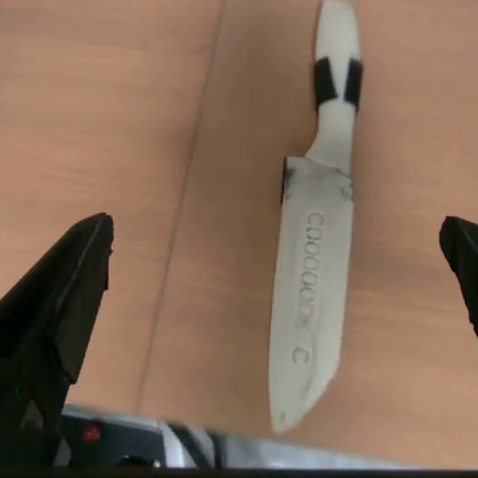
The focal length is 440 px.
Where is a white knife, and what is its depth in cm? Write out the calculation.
Position in the image: (310, 299)
Edge pixels: (282, 214), (352, 220)
Span in pixels = √((352 - 282)² + (220 - 214)²) = 70 px
Actual span ≈ 4.4 cm
Depth = focal length × actual span / span in pixels = 440 × 4.4 / 70 = 27.7 cm
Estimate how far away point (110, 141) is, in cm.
30.5
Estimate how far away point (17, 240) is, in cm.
28.7
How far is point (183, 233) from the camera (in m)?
0.29
